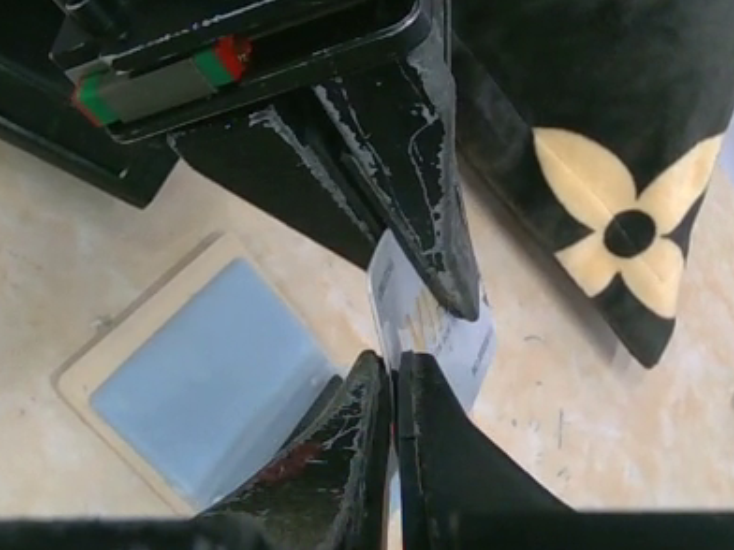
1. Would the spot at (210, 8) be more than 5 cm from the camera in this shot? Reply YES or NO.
YES
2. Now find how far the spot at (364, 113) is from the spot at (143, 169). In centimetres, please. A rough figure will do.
21 cm
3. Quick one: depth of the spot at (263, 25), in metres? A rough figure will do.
0.13 m
